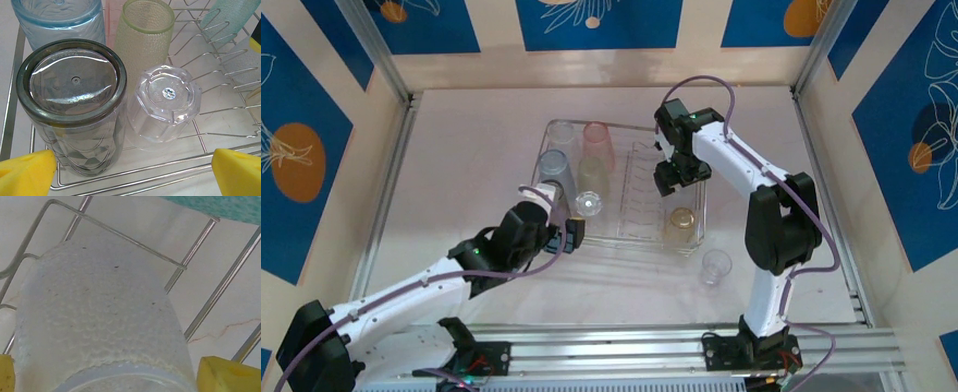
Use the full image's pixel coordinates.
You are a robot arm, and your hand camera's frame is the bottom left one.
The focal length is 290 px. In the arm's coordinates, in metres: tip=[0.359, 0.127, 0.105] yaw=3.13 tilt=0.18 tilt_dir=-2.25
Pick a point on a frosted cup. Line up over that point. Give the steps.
Frosted cup: at (103, 332)
Going straight down, the gripper lands at: (105, 369)
Error right in the picture ≈ -0.001 m
Error up in the picture ≈ 0.017 m
Picture right, in the arm's axes = (cos(yaw), sin(yaw)) = (cos(3.13), sin(3.13)) = (-1.000, 0.012)
Picture up, in the arm's axes = (-sin(yaw), cos(yaw)) = (-0.012, -1.000)
Move = error right × picture right + error up × picture up = -0.001 × (-1.000, 0.012) + 0.017 × (-0.012, -1.000) = (0.001, -0.017) m
Goal = tip + move = (0.359, 0.127) + (0.001, -0.017) = (0.360, 0.110) m
Distance to move = √(0.001² + (-0.017)²) = 0.017 m
Lined up before moving (within 0.02 m)? 0.017 < 0.02, so yes
